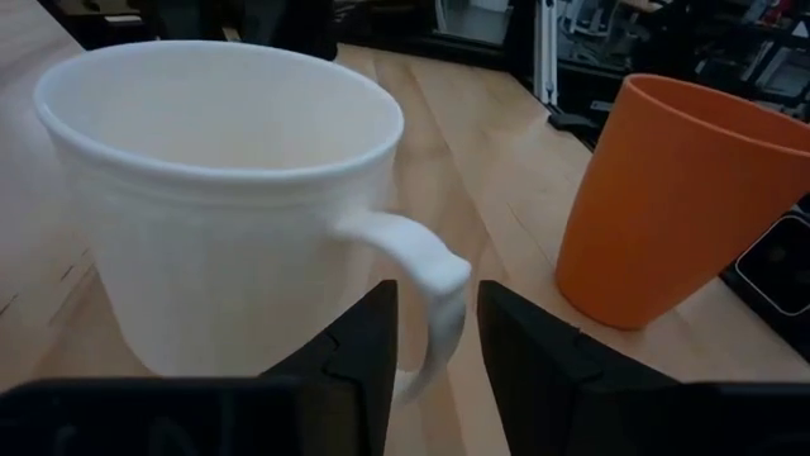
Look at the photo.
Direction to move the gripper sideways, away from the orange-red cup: left.
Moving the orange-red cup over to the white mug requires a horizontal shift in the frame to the left.
